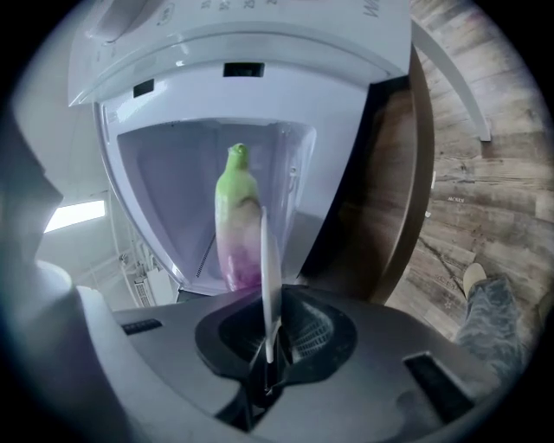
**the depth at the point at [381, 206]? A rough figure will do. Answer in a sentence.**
From where the picture was taken, the point at [381, 206] is about 3 inches away.

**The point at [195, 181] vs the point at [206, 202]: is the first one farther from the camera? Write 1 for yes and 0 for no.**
0

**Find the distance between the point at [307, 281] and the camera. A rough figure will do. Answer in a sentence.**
Judging by eye, the point at [307, 281] is 7 inches from the camera.

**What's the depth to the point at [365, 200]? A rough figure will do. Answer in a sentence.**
The picture puts the point at [365, 200] at a depth of 4 inches.

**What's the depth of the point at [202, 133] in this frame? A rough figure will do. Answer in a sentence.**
The range from the camera to the point at [202, 133] is 9 inches.

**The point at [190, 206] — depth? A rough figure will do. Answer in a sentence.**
Measured from the camera, the point at [190, 206] is 9 inches away.

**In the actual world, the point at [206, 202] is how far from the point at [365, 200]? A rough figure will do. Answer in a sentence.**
The 3D distance between the point at [206, 202] and the point at [365, 200] comes to 13 inches.

